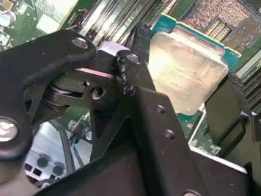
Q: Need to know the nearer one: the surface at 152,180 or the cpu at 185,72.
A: The surface at 152,180.
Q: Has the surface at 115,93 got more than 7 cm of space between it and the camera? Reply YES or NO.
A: YES.
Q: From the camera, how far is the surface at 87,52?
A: 10.3 cm.
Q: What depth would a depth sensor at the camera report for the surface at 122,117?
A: 9.3 cm.
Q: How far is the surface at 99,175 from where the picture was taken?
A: 6.8 cm.
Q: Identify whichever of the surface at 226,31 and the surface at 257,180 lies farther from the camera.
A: The surface at 226,31.
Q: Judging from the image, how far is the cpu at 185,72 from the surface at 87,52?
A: 5.6 cm.
